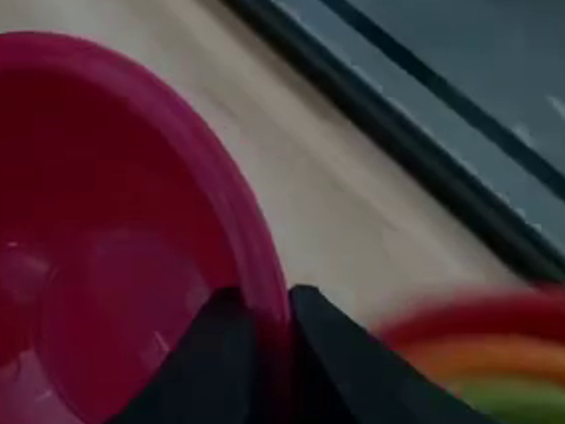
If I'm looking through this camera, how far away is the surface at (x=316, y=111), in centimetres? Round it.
43
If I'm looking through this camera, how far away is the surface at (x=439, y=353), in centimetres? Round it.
24
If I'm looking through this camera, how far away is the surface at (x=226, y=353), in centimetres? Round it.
8
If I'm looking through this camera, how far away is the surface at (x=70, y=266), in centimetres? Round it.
15
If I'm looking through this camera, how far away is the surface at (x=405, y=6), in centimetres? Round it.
201
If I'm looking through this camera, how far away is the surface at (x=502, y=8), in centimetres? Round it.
207
